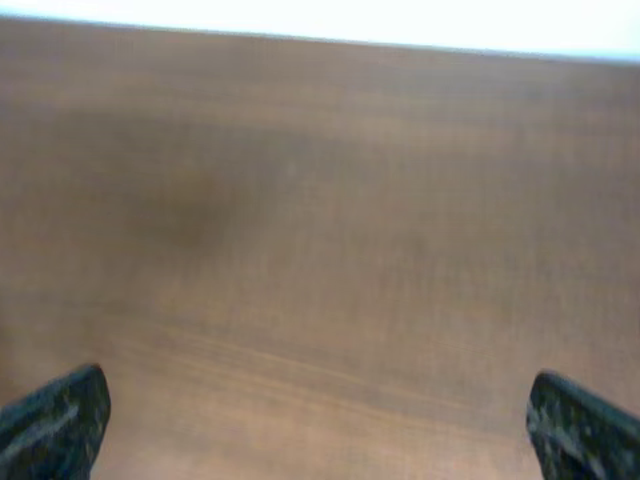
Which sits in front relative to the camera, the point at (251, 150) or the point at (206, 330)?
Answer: the point at (206, 330)
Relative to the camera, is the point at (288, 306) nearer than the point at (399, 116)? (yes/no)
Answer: yes
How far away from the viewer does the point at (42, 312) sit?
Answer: approx. 406 millimetres
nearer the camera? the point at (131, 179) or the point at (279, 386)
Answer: the point at (279, 386)
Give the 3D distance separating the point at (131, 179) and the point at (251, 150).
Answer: approx. 132 millimetres
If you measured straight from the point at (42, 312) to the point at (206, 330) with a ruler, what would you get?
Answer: approx. 162 millimetres
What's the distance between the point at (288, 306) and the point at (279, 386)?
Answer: approx. 69 millimetres
